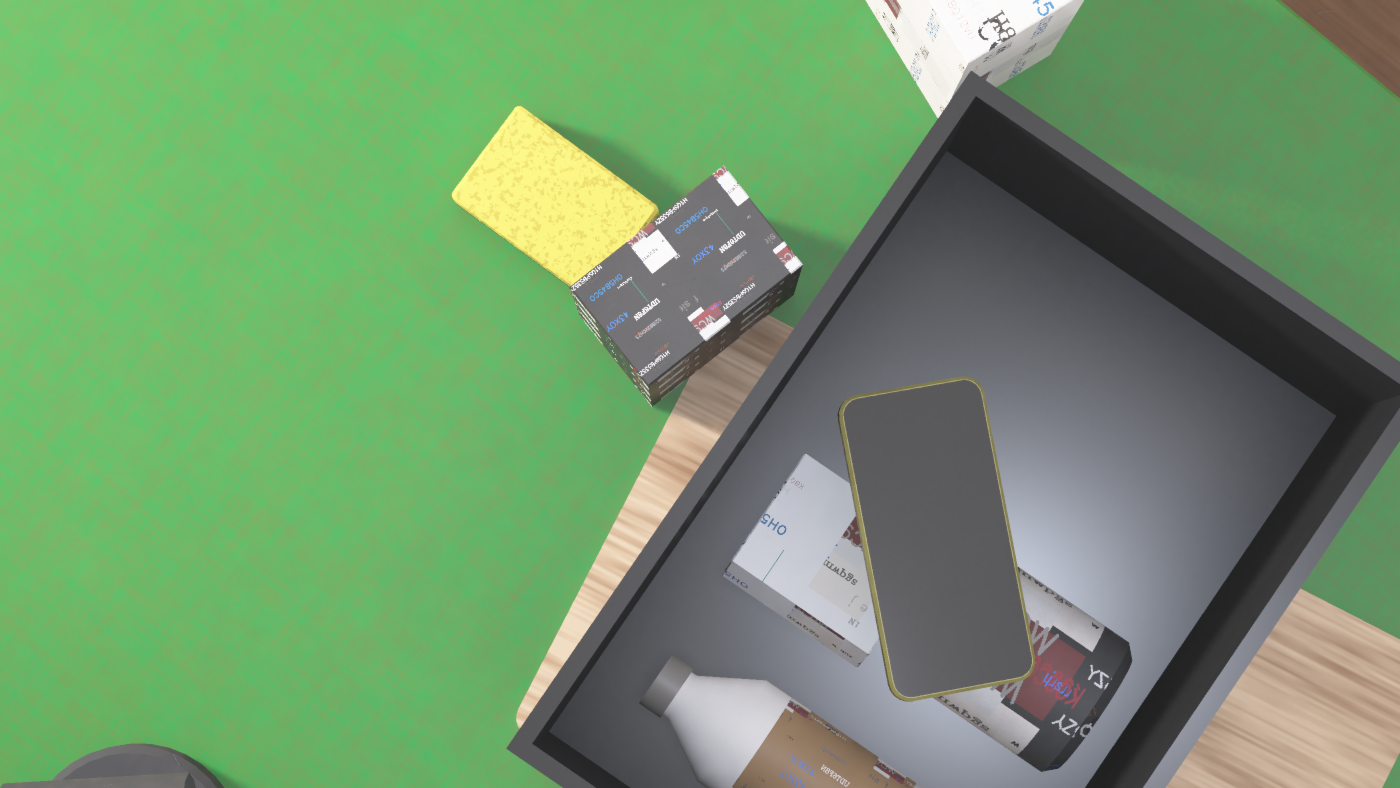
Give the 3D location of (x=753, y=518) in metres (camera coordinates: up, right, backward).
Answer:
(-0.064, 0.028, -2.081)

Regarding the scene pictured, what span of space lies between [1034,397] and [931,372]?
2.15 inches

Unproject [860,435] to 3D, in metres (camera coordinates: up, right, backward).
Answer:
(-0.020, 0.079, -1.991)

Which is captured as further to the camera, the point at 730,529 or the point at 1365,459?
the point at 730,529

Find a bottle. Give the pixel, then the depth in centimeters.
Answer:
(759, 736), 201.3 centimeters

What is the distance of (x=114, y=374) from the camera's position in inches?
82.18

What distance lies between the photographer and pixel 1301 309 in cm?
187.0

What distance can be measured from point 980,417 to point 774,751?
195mm

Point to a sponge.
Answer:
(551,198)

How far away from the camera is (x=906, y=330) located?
6.845 ft

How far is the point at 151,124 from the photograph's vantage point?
6.873ft

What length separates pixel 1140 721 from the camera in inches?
79.95

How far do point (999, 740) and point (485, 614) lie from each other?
273 mm

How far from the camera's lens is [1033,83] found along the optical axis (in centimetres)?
209.7

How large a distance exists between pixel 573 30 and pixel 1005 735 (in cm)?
42.8

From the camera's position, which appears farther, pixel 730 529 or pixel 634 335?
pixel 730 529

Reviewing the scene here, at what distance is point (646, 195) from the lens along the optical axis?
2093 millimetres

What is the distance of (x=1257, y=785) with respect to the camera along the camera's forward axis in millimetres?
2073
